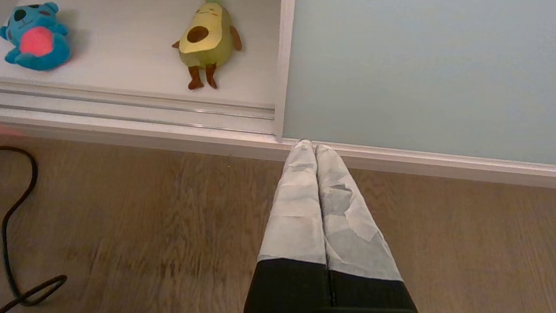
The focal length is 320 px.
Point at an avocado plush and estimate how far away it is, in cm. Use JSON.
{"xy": [206, 37], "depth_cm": 72.7}
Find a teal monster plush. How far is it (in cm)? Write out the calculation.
Location: (34, 37)
Endpoints: (10, 41), (67, 33)
Span in pixels = √((67 - 10)² + (41 - 33)²) = 58 px
True span ≈ 12.7 cm
Depth = focal length · true span / span in pixels = 320 · 12.7 / 58 = 70.1 cm
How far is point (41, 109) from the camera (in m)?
0.742
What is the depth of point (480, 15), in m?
0.445
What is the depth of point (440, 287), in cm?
71.0
